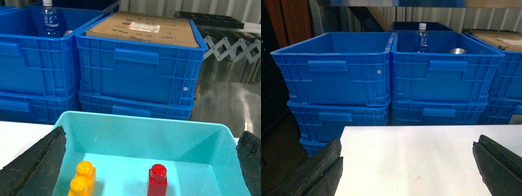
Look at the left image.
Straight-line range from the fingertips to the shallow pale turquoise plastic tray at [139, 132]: 32 centimetres.
